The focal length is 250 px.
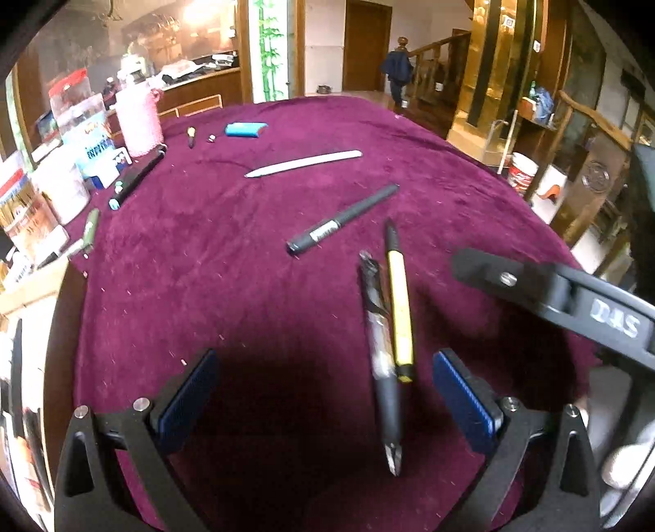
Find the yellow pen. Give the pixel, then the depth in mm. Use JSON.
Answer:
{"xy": [399, 311], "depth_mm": 150}

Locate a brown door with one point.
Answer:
[367,45]

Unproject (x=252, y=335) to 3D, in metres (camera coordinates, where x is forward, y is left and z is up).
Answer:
(0.144, 0.044, -0.036)

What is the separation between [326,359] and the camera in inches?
5.37

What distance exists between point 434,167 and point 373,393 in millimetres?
297

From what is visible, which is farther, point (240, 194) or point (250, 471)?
point (240, 194)

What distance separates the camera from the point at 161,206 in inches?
9.04

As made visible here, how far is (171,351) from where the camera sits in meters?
0.132

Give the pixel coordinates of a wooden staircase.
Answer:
(434, 61)

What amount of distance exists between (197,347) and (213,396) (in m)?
0.033

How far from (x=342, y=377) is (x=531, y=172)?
242.8 cm

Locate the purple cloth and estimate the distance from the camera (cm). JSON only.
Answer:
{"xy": [246, 287], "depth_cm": 16.7}

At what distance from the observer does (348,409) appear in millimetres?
119

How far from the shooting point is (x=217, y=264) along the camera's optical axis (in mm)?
179

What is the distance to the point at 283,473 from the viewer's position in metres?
0.095

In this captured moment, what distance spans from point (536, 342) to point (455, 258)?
111 millimetres

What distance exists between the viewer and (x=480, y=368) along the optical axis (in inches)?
5.11

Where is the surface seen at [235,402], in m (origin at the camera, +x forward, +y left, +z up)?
(0.118, 0.049, -0.069)

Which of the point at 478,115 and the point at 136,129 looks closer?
the point at 136,129

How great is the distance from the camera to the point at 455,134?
170.1cm

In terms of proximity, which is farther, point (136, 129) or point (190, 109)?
point (190, 109)
